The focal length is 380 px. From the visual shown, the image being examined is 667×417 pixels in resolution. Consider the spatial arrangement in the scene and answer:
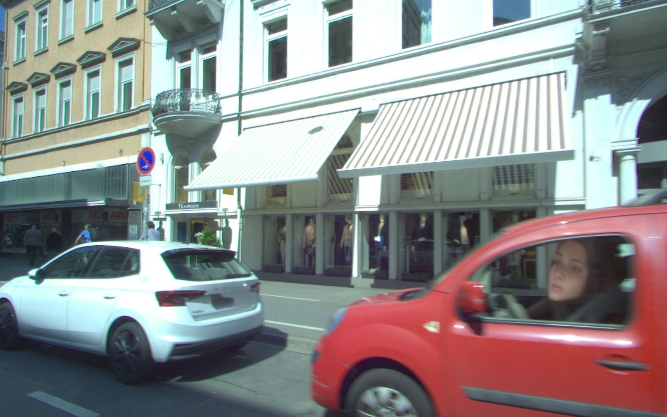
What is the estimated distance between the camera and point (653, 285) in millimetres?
2066

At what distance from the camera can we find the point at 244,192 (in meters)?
13.3

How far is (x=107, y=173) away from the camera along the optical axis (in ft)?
56.2

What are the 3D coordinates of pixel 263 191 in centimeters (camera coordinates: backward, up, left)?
(-1301, 55, 237)

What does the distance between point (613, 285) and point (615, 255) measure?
0.62 meters

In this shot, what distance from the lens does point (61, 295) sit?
4.52 m

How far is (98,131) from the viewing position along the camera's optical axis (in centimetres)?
1807

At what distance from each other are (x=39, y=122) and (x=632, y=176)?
26.3 meters

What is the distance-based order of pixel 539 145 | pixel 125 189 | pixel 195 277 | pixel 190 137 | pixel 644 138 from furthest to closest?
1. pixel 125 189
2. pixel 190 137
3. pixel 644 138
4. pixel 539 145
5. pixel 195 277

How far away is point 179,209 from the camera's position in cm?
1466

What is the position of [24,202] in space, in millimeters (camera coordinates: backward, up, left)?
(-20856, 312, 16782)

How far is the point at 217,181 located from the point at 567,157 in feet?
26.9

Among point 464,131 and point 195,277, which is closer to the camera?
point 195,277

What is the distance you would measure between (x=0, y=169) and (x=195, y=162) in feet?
54.6

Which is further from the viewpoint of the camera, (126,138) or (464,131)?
(126,138)

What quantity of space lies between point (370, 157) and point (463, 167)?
213 centimetres

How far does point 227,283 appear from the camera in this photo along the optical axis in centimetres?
439

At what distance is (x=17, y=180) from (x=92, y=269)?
22576 millimetres

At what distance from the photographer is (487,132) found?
779cm

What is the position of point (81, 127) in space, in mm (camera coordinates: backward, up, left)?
(-18860, 3803, 12286)

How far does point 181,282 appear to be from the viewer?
3.98 m

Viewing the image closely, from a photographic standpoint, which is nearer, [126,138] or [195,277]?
[195,277]

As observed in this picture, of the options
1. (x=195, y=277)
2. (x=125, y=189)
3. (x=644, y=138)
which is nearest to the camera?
(x=195, y=277)
